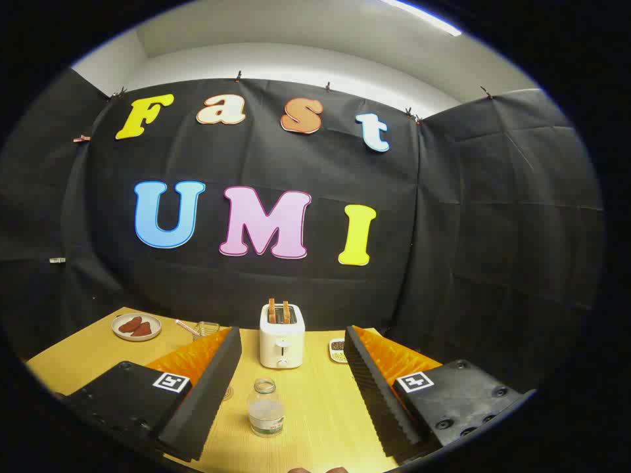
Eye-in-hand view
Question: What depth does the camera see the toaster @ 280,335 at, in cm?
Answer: 47.2 centimetres.

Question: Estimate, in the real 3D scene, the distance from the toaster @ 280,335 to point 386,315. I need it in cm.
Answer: 67.5 centimetres.

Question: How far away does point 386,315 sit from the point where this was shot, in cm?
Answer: 96.0 centimetres.

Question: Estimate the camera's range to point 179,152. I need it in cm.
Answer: 69.5 centimetres.

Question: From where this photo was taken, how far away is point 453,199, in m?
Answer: 0.876 metres.

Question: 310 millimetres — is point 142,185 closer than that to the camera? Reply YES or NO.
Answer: NO.

